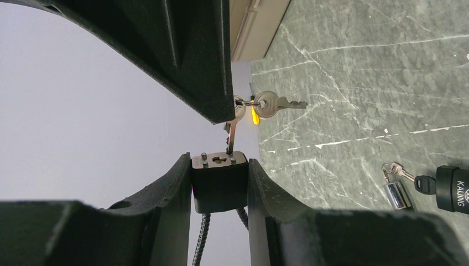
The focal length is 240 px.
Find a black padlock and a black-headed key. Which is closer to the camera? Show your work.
Black padlock: pixel (452, 175), depth ≈ 29.6 cm
Black-headed key: pixel (424, 182), depth ≈ 33.1 cm
Depths: 29.6 < 33.1
Answer: black padlock
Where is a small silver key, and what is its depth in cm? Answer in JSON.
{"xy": [267, 105], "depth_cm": 14.2}
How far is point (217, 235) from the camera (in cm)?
72.7
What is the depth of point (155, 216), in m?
0.060
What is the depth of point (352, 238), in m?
0.032
